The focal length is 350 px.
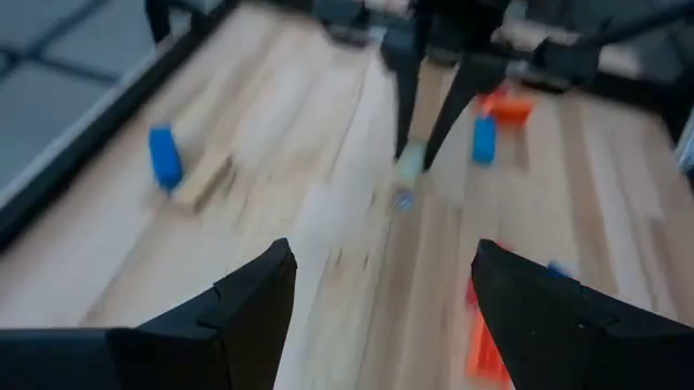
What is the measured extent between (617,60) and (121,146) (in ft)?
2.63

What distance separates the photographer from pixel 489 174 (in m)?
0.44

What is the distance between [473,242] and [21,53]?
2.18 metres

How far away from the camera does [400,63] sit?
0.755 feet

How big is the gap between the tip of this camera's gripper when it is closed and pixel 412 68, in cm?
16.3

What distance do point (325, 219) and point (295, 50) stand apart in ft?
0.99

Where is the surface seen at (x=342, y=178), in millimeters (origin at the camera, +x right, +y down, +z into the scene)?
(-9, -23, 407)

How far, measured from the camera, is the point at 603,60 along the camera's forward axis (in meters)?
0.61

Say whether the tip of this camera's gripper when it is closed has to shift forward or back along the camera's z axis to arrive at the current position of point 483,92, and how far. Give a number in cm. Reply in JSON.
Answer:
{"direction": "forward", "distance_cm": 11.6}

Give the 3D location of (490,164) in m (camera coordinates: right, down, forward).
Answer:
(0.182, -0.044, 0.455)

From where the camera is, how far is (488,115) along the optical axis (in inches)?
19.23

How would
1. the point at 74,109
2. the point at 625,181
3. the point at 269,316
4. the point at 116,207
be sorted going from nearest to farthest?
the point at 269,316
the point at 116,207
the point at 625,181
the point at 74,109

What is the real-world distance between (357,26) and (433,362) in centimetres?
27.6

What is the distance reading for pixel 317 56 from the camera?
533mm

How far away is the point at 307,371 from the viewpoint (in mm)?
287

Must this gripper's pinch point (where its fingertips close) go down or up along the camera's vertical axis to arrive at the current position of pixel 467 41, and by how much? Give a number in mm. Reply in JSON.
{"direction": "up", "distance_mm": 122}

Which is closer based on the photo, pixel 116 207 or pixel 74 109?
pixel 116 207

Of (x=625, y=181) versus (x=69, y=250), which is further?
(x=625, y=181)

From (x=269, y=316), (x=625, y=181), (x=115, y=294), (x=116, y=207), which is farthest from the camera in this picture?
(x=625, y=181)

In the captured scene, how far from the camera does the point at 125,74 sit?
1629 mm

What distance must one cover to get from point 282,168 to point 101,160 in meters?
0.19

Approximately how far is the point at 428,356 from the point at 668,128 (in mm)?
565

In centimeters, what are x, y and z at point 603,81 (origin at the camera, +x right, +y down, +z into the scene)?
(42.4, -19.5, 58.1)

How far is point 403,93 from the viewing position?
24.1 cm

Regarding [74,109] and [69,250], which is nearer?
[69,250]

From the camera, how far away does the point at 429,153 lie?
24.8 cm

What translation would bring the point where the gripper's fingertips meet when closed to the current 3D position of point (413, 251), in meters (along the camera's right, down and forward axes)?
(0.056, 0.037, 0.256)
